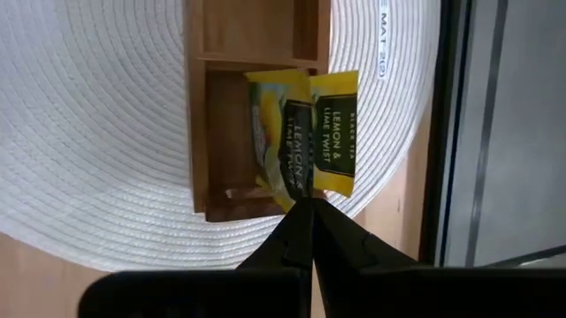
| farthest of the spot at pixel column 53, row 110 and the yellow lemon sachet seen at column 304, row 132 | The spot at pixel column 53, row 110. |
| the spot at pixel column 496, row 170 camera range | 32.2 cm. |
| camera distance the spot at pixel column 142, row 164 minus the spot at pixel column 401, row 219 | -9.4 cm. |
